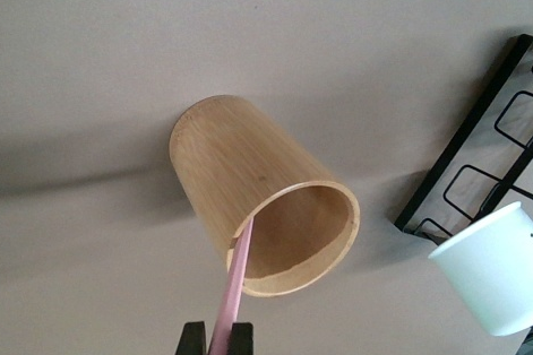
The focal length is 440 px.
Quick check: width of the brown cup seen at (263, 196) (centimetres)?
7.3 centimetres
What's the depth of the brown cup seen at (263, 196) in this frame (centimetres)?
22.6 centimetres
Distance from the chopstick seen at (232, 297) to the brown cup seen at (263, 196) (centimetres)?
6.7 centimetres
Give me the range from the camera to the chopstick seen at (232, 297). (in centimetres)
17.3 centimetres
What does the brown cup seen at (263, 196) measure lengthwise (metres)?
0.148 metres
